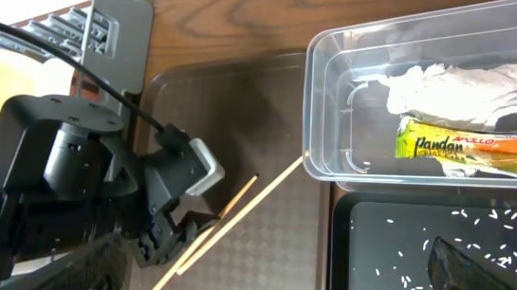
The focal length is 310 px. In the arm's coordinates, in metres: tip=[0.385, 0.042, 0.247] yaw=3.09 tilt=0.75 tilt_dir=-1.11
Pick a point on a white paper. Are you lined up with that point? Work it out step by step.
White paper: at (466, 84)
Where the gripper would land if lowered vertically: (373, 229)
Offset right in the picture ~ 0.093 m
Offset up in the picture ~ 0.132 m
Picture right, in the arm's axes = (cos(yaw), sin(yaw)) = (cos(3.09), sin(3.09)) = (-0.999, 0.052)
Picture up, in the arm's axes = (-sin(yaw), cos(yaw)) = (-0.052, -0.999)
Move = offset right * picture right + offset up * picture up = 0.093 * (-0.999, 0.052) + 0.132 * (-0.052, -0.999) = (-0.100, -0.127) m
Goal = tip + move = (0.385, 0.042) + (-0.100, -0.127) = (0.285, -0.085) m
Distance to move = sqrt((-0.100)**2 + (-0.127)**2) = 0.162 m
Lined up (within 0.02 m)? 0.162 >= 0.02, so no
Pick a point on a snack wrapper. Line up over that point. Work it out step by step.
Snack wrapper: at (486, 146)
Where the gripper would land if lowered vertically: (373, 229)
Offset right in the picture ~ 0.104 m
Offset up in the picture ~ 0.075 m
Picture right, in the arm's axes = (cos(yaw), sin(yaw)) = (cos(3.09), sin(3.09)) = (-0.999, 0.052)
Picture up, in the arm's axes = (-sin(yaw), cos(yaw)) = (-0.052, -0.999)
Move = offset right * picture right + offset up * picture up = 0.104 * (-0.999, 0.052) + 0.075 * (-0.052, -0.999) = (-0.108, -0.070) m
Goal = tip + move = (0.385, 0.042) + (-0.108, -0.070) = (0.277, -0.028) m
Distance to move = sqrt((-0.108)**2 + (-0.070)**2) = 0.129 m
Lined up to begin with (within 0.02 m)? 0.129 >= 0.02, so no
